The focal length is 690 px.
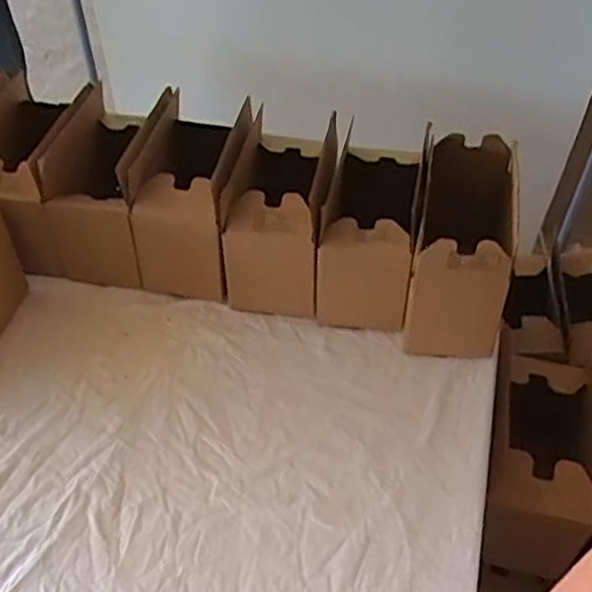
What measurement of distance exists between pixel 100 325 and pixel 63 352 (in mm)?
56

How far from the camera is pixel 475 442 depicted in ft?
2.417

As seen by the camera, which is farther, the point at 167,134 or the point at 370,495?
the point at 167,134

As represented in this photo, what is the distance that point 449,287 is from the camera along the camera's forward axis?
74.9 cm

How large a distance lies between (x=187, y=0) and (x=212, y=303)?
518 millimetres

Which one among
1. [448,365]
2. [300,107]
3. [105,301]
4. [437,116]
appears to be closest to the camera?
[448,365]

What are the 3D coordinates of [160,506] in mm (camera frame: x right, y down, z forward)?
(-137, 213, 700)

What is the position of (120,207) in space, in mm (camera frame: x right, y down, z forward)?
(-210, -106, 829)

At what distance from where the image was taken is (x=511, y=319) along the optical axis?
1016 millimetres

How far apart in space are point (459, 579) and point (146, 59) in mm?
1019

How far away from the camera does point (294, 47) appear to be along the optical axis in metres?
1.039

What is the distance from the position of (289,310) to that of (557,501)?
38.2cm

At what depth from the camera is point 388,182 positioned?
2.904 feet

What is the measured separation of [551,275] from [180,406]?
0.611m

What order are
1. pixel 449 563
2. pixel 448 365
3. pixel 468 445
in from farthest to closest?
pixel 448 365 > pixel 468 445 > pixel 449 563

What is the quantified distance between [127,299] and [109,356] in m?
0.099

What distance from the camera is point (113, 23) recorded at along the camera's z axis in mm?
1241

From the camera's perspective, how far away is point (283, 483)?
2.358 ft

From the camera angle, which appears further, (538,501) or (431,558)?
(538,501)

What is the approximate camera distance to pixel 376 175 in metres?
0.886

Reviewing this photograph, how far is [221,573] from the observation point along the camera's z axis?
65.1 centimetres

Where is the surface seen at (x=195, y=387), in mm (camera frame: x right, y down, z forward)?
(-117, 107, 806)

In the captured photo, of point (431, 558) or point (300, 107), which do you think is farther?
point (300, 107)
